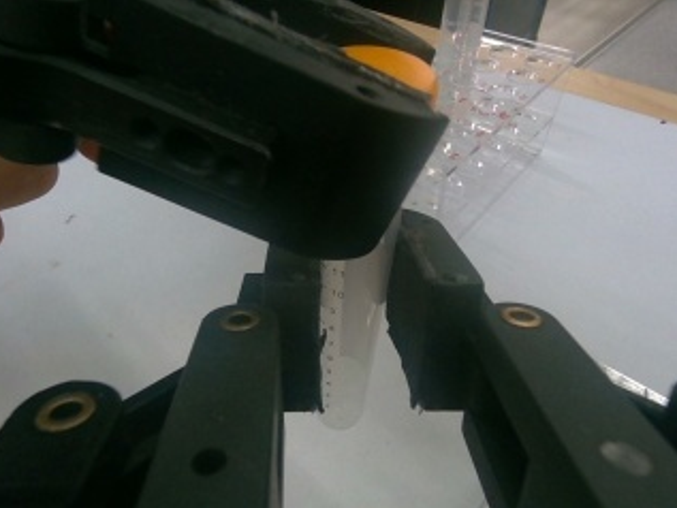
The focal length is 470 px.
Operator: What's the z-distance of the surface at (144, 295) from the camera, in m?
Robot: 0.251 m
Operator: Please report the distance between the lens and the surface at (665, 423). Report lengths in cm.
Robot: 6.3 cm
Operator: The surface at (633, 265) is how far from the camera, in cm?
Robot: 26.6 cm
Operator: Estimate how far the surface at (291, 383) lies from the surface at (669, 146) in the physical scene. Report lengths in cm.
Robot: 37.9 cm
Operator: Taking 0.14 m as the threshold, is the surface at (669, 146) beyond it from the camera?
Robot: yep
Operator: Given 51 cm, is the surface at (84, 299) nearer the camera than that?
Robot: yep
